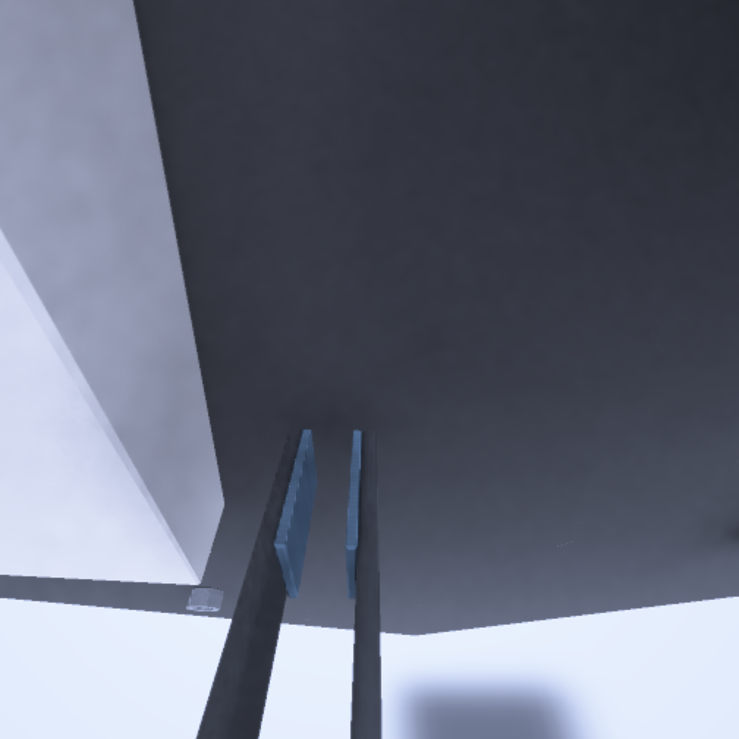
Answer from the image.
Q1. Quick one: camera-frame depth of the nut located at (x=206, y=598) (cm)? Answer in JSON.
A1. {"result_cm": 27.1}

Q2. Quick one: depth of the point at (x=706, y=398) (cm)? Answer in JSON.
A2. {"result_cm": 9.5}

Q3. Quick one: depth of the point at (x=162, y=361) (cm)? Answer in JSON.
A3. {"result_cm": 6.2}

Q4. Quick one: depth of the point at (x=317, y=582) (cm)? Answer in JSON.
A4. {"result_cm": 26.5}

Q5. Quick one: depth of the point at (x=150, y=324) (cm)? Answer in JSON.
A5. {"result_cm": 5.6}

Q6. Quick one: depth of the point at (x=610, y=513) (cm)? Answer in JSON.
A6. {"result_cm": 15.8}

